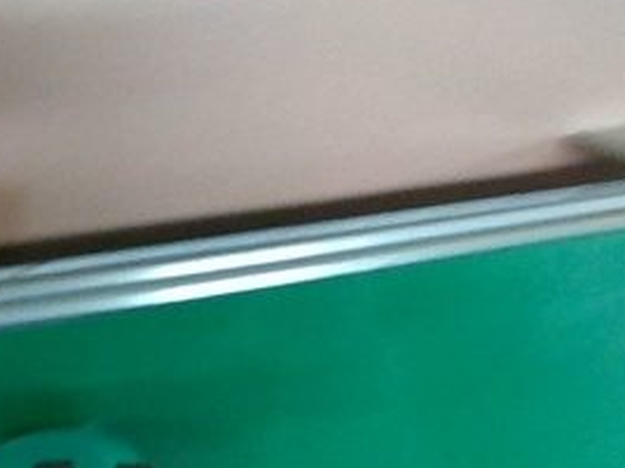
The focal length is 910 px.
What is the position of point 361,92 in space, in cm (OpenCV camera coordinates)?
(1.4, -4.2, 27.2)

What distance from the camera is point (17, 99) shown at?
0.239m

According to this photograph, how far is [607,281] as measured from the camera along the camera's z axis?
0.235 meters

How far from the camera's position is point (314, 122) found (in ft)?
0.889

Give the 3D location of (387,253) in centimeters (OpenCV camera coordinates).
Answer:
(1.7, 0.4, 21.7)

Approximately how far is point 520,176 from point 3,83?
16.3cm

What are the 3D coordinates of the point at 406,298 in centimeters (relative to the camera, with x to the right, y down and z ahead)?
(2.1, 1.5, 21.7)

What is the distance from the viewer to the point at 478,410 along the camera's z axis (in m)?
0.235

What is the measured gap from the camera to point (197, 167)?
0.864 ft

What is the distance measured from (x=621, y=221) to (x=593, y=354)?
0.035m

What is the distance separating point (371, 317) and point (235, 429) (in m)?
0.041

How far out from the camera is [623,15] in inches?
11.53

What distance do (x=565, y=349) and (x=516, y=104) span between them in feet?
0.285

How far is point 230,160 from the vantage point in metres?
0.266

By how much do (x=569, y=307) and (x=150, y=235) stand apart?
0.378ft

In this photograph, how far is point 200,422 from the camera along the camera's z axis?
0.210m

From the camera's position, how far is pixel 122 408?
202 mm
